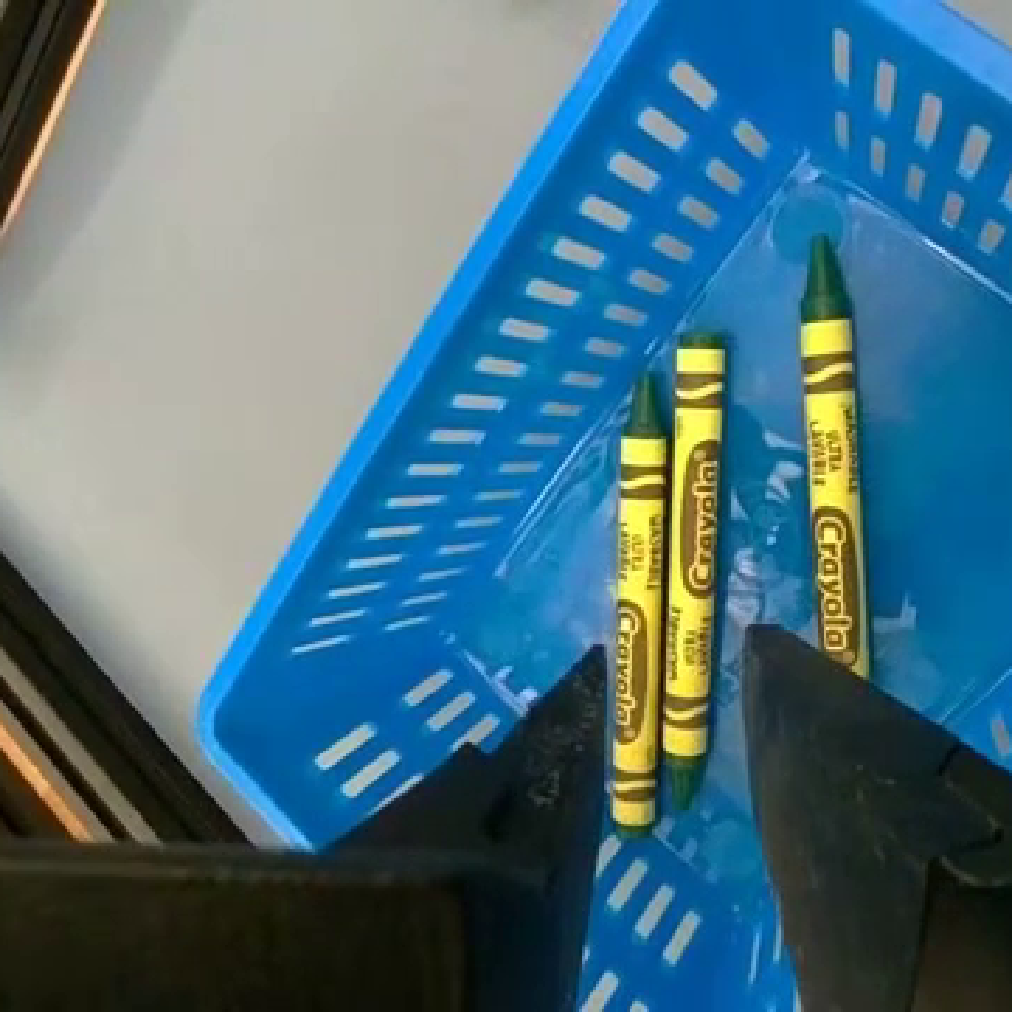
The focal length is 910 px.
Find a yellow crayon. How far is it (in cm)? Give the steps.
Location: (645, 437)
Endpoints: (632, 830), (644, 378)
Size in the image = √((644 - 632)² + (830 - 378)²) = 452 px
True size ≈ 8.8 cm
Distance = focal length · true size / size in the image = 910 · 8.8 / 452 = 17.7 cm
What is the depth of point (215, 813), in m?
0.236
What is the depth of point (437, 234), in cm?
18.6
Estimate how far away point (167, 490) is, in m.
0.225
